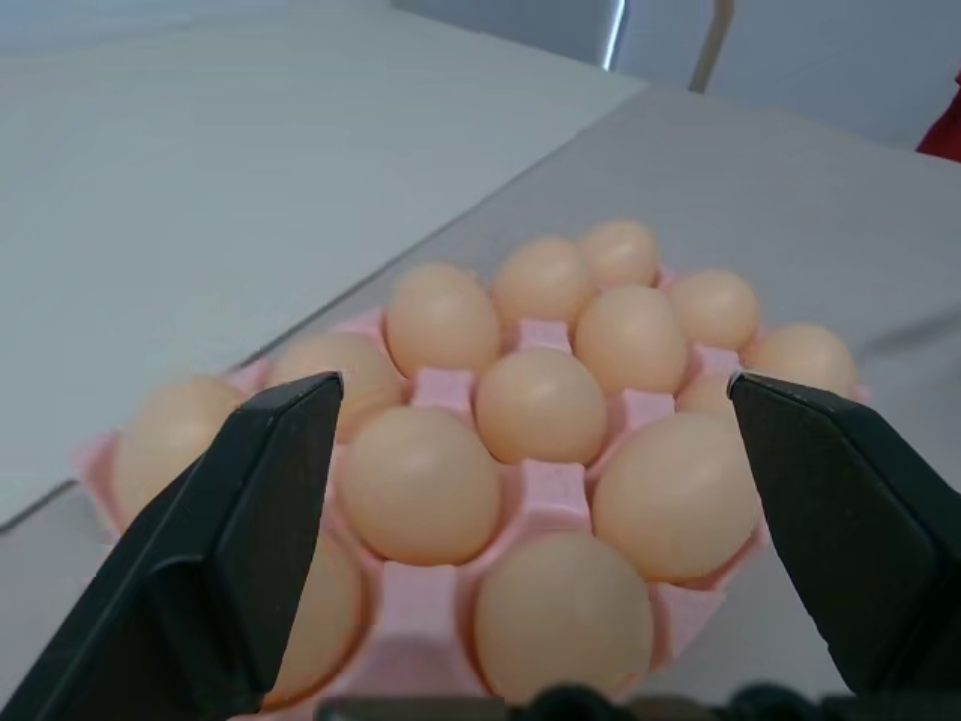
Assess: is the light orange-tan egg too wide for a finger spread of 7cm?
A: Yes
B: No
B: No
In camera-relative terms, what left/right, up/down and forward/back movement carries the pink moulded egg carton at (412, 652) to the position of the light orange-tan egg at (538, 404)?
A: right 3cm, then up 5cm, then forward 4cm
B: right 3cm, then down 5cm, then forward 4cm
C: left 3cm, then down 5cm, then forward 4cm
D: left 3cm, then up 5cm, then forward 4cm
A: right 3cm, then up 5cm, then forward 4cm
